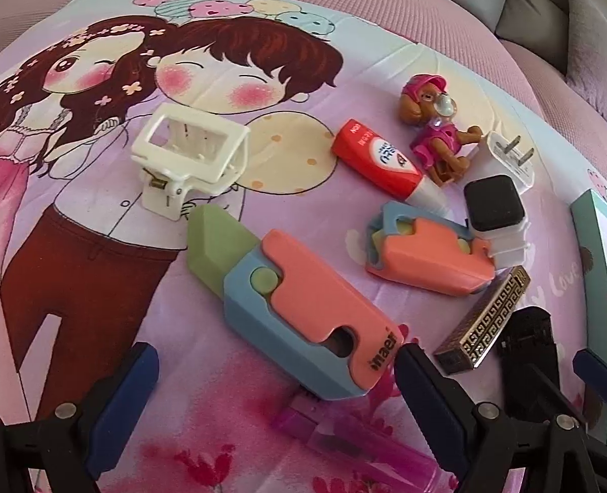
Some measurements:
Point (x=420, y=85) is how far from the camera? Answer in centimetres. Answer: 17.9 cm.
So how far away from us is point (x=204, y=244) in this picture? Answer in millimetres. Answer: 120 mm.
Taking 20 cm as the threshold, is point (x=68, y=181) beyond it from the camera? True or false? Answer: False.
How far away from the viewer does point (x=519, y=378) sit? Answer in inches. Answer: 4.8 in.
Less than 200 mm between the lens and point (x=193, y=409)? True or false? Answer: True.
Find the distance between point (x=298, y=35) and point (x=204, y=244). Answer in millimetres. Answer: 214 mm.
